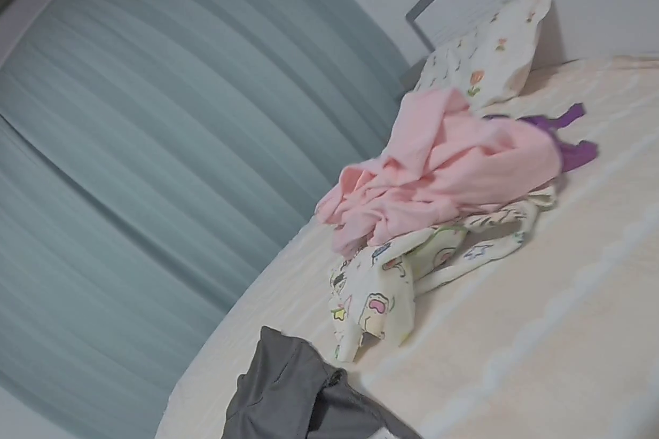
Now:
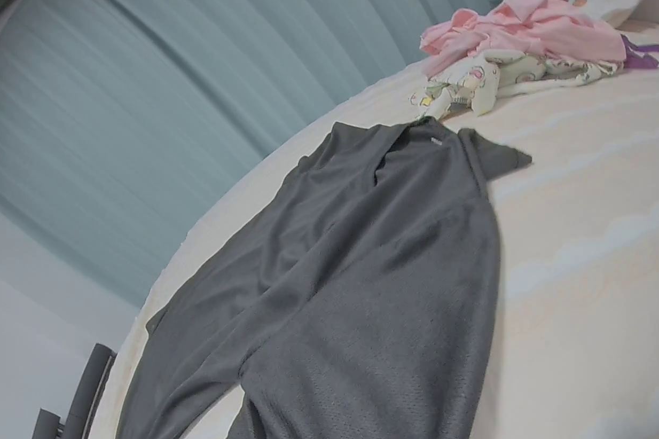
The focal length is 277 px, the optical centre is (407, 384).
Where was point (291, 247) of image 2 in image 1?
out of view
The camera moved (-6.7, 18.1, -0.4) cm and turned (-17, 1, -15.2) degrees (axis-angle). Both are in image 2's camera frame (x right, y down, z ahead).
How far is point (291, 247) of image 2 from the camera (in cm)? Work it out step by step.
In image 1: out of view, so can't triangulate
Depth by eye ≈ 23.9 cm
